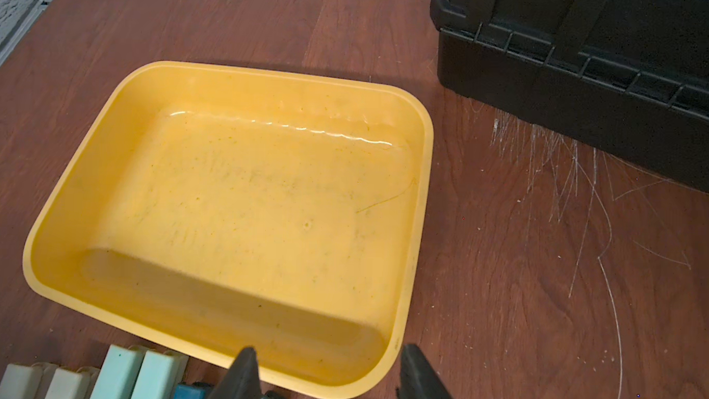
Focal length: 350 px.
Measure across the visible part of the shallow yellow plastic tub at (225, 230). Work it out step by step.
Physical span ≈ 25.4 cm
Edge pixels: (193, 355), (285, 72)
Span in the image = √((285 − 193)² + (355 − 72)²) = 298 px
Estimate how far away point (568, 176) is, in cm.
34.3
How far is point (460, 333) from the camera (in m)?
0.300
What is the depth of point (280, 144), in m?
0.405
